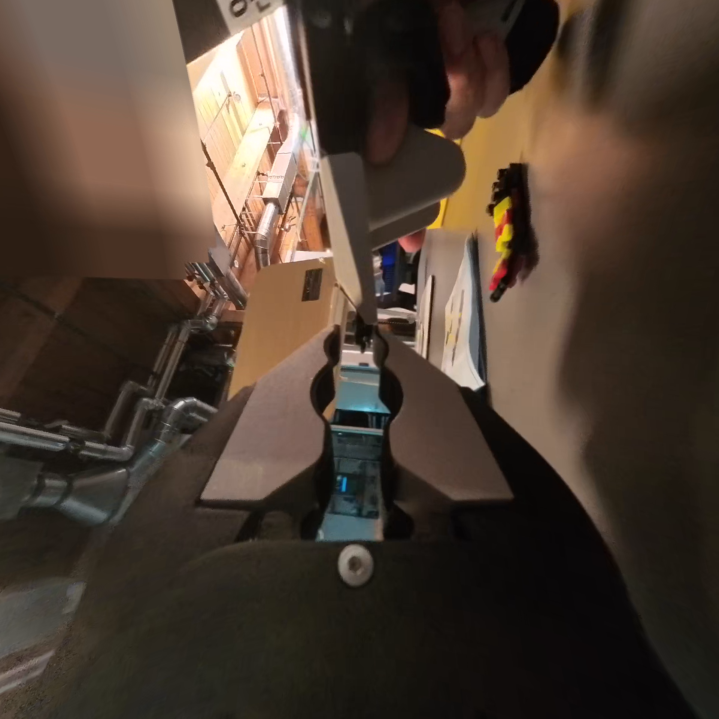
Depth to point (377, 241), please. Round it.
It's about 16 cm away.
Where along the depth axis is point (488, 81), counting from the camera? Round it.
Point (488, 81) sits about 14 cm away.
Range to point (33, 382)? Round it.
Looks like 226 cm.
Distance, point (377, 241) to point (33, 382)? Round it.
Close to 323 cm.
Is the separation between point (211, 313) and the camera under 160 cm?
No.
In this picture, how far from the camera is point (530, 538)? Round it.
Close to 6 cm.
